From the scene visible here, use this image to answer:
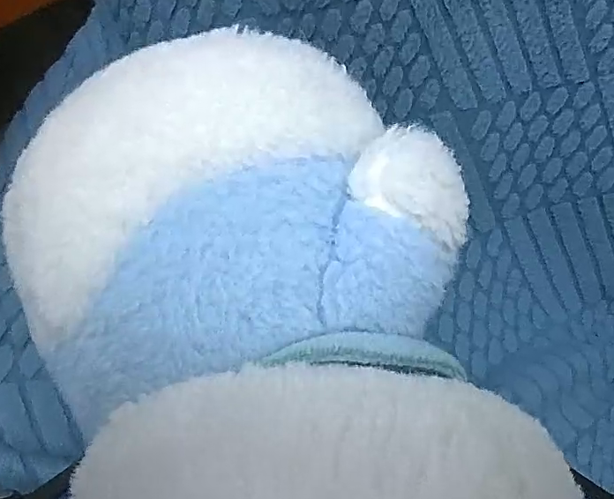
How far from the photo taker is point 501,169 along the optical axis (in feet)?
0.89

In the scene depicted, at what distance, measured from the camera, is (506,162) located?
269 millimetres

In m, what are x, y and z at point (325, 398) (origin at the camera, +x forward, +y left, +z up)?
(0.085, -0.003, -0.023)

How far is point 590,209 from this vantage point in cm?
26.9

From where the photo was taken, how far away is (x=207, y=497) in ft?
0.25

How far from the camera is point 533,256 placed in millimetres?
272

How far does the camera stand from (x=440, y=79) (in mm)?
255

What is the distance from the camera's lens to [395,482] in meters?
0.08

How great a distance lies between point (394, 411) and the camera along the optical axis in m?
0.09

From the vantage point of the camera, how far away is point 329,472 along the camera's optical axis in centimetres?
7.7

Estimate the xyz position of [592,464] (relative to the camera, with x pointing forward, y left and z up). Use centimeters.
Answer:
(21.4, -12.9, -9.3)
